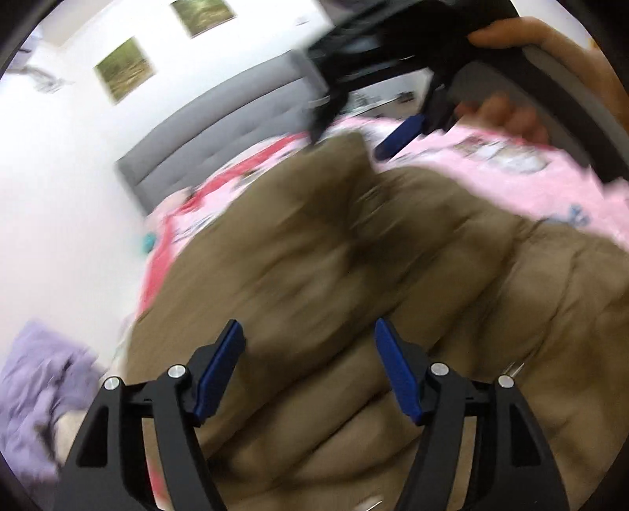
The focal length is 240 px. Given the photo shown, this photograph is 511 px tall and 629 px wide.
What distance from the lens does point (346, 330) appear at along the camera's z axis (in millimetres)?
133

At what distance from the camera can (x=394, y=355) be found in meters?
0.09

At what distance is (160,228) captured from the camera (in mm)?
1136

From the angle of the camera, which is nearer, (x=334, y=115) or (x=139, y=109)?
(x=334, y=115)

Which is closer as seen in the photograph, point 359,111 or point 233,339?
point 233,339

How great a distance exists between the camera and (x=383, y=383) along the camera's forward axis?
12.3 cm

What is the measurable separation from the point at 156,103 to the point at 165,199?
75.9cm

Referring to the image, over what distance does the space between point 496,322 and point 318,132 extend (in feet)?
0.65

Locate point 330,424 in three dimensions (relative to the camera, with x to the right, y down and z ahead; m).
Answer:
(0.010, 0.088, 0.112)

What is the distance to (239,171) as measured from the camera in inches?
46.71

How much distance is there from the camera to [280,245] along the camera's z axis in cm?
14.6

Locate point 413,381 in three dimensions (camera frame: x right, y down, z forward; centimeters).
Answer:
(3.4, 3.9, 6.9)

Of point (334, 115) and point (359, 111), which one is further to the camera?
point (359, 111)

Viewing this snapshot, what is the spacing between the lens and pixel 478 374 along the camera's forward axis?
0.14 meters

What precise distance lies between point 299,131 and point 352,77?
161.9 cm

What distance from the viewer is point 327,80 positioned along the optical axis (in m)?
0.10

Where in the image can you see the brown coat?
(354, 274)

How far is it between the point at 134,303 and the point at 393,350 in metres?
1.08
